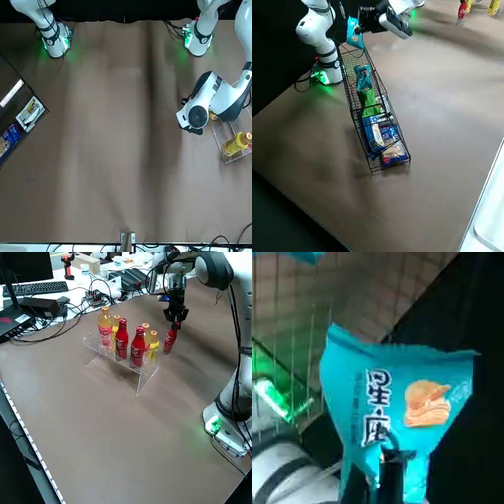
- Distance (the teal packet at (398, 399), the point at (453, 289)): 31.9 inches
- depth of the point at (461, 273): 36.3 inches
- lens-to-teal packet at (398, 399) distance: 5.9 inches
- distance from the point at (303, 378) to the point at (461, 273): 16.9 inches
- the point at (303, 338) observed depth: 29.4 inches
